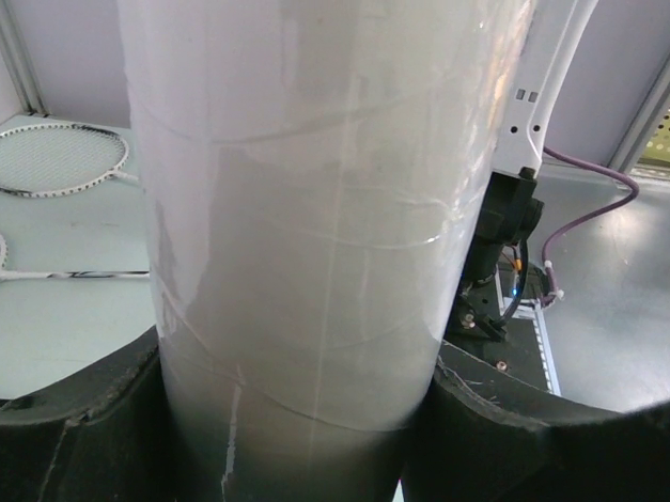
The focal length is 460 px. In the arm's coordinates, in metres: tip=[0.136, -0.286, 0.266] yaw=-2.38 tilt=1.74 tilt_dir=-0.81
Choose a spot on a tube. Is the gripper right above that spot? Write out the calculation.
Tube: pixel (326, 214)
Going straight down, the gripper lands: below the image
Error right in the image: about 0.003 m
Error up in the image: about -0.054 m (measured in the arm's xy plane; from this camera angle, the point appears above the landing spot)
Image right, in the arm's axes = (cos(yaw), sin(yaw)) = (cos(-2.38), sin(-2.38)) = (-0.724, -0.690)
Image up, in the arm's axes = (-sin(yaw), cos(yaw)) = (0.690, -0.724)
Move = error right * image right + error up * image up = 0.003 * (-0.724, -0.690) + (-0.054) * (0.690, -0.724) = (-0.039, 0.037) m
Target = tip + move = (0.136, -0.286) + (-0.039, 0.037) = (0.097, -0.249) m
Length of the move = sqrt((-0.039)^2 + 0.037^2) = 0.054 m
Lined up (within 0.02 m)? 0.054 >= 0.02, so no
